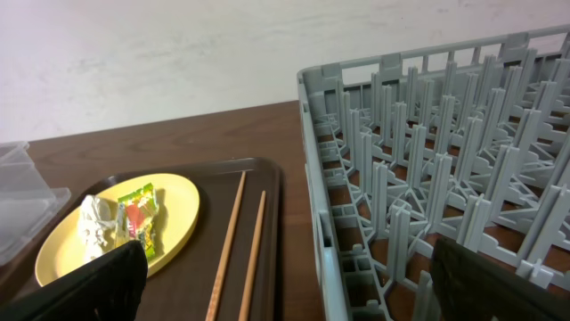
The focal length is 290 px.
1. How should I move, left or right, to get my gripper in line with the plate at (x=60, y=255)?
left
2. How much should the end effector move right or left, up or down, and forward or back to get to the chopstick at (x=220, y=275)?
2.4 in left, 5.8 in down, 5.3 in forward
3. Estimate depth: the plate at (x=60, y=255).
~13.0 in
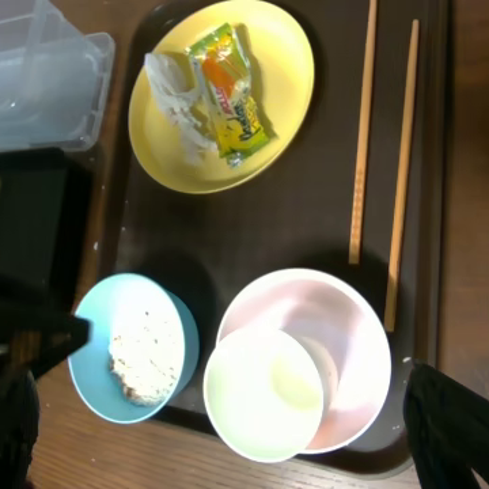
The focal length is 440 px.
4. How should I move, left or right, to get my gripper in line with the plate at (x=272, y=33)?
right
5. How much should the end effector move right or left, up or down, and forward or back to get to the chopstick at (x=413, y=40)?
6.0 in right, 2.9 in up, 11.7 in forward
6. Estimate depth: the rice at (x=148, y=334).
~15.4 in
